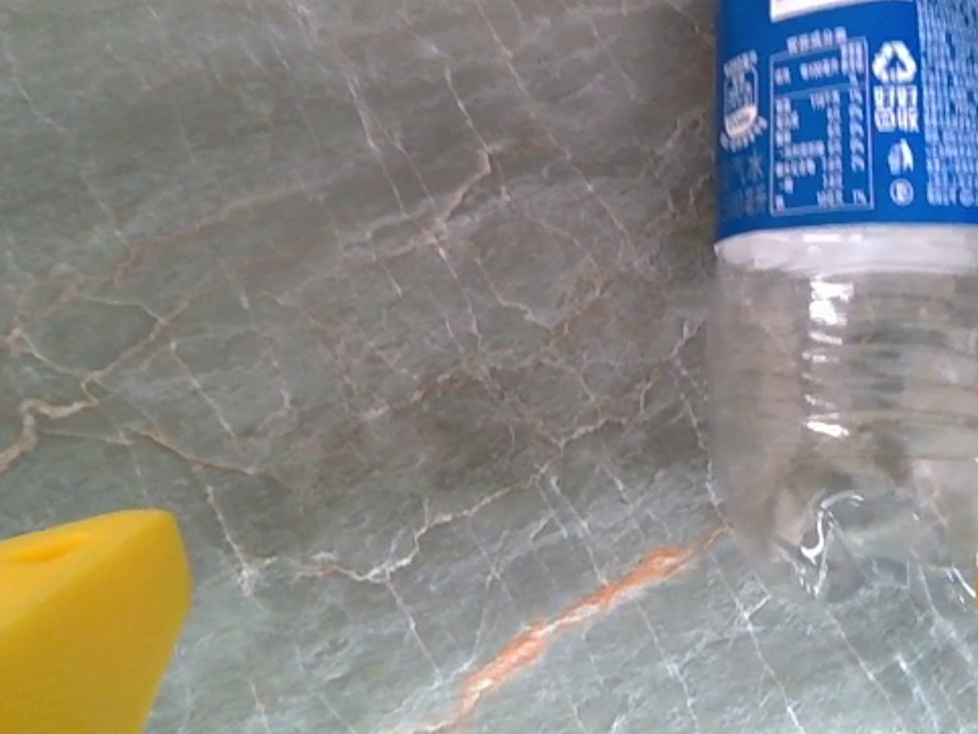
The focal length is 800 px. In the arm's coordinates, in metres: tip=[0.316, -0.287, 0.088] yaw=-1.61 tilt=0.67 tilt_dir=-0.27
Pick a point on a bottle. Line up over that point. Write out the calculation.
Bottle: pixel (846, 222)
Going straight down, the gripper lands at: (520, 492)
Error right in the image ≈ 0.050 m
Error up in the image ≈ 0.048 m
Image right, in the arm's axes = (cos(yaw), sin(yaw)) = (cos(-1.61), sin(-1.61)) = (-0.039, -0.999)
Image up, in the arm's axes = (-sin(yaw), cos(yaw)) = (0.999, -0.039)
Move = error right · image right + error up · image up = 0.050 · (-0.039, -0.999) + 0.048 · (0.999, -0.039) = (0.046, -0.052) m
Goal = tip + move = (0.316, -0.287) + (0.046, -0.052) = (0.362, -0.339) m
Distance to move = √(0.046² + (-0.052)²) = 0.069 m
Already lined up (within 0.02 m)? 0.069 ≥ 0.02, so no
